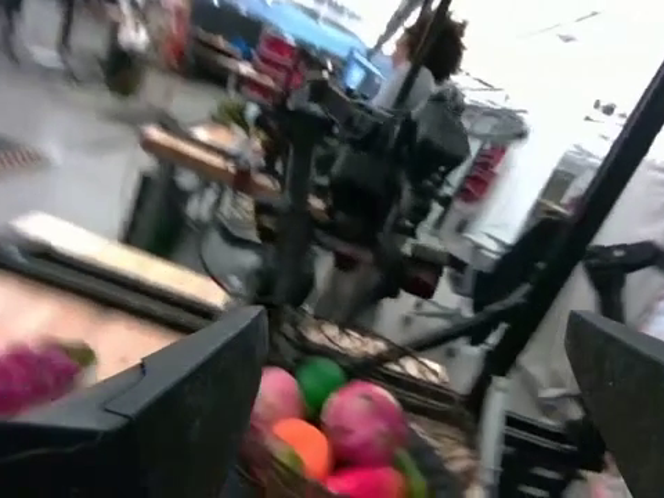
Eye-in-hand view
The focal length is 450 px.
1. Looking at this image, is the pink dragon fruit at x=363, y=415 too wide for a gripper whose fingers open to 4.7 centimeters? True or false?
True.
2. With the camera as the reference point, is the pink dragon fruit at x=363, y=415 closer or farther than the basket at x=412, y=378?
Closer.
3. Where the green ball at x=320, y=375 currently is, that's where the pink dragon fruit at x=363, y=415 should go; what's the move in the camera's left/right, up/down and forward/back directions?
5.7 centimeters left / 1.9 centimeters up / 8.3 centimeters forward.
